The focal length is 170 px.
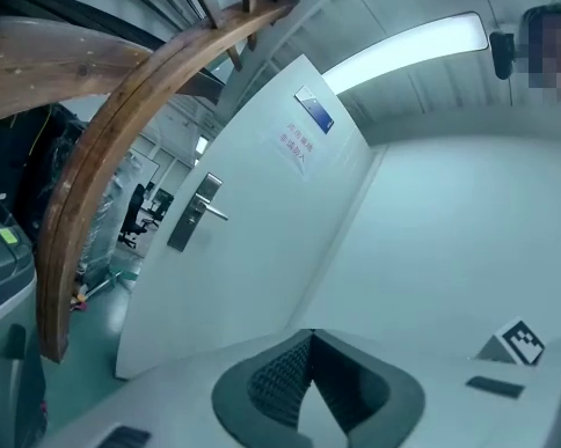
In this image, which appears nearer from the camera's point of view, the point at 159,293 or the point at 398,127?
the point at 159,293

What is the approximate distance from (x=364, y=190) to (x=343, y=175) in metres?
0.210

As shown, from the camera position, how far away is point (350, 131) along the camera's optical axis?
3.597 feet

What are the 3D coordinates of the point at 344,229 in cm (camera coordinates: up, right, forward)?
(-3.6, 43.4, 113.0)

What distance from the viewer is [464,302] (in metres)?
0.445

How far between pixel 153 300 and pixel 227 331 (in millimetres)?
420

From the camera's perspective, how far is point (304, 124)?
0.912 m

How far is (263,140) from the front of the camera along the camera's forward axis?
821 mm

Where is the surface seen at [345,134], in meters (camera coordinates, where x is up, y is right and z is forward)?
(0.617, 0.424, 1.078)

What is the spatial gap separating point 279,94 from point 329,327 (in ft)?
4.214

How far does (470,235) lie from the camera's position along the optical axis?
1.779 feet

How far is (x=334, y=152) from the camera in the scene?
3.434 feet

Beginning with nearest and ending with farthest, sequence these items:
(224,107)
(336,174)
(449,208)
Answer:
(449,208) → (336,174) → (224,107)

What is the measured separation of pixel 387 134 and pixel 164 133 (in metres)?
5.409

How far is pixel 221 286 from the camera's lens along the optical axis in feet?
2.691

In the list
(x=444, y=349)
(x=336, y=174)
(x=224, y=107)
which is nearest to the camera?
(x=444, y=349)

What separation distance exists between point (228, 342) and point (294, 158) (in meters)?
1.086

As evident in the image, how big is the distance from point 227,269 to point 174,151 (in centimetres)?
526.5

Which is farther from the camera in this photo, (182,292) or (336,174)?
(336,174)

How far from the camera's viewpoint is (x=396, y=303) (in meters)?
0.665

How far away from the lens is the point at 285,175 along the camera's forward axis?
0.906 metres

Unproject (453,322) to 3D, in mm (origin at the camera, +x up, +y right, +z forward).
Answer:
(-401, 705, 441)

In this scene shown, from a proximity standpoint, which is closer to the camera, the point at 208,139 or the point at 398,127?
the point at 398,127
